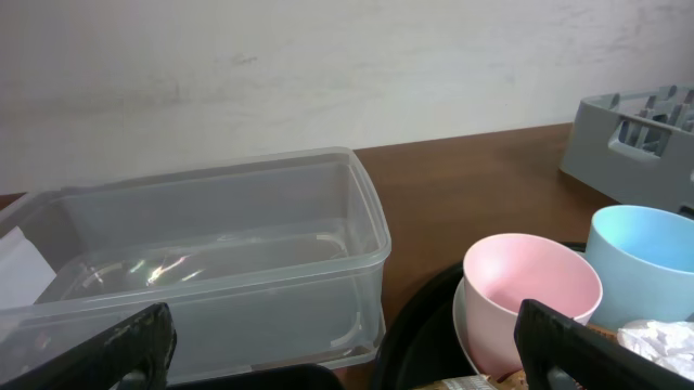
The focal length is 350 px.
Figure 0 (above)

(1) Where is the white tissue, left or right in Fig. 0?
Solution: Right
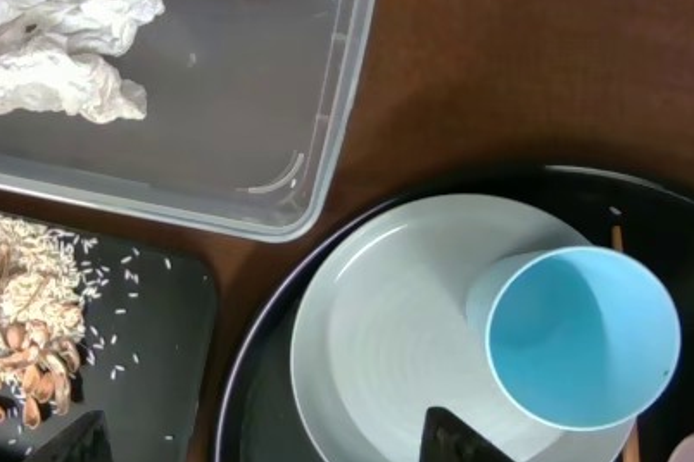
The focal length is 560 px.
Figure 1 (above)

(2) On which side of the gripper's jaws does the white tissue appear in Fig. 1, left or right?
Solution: Left
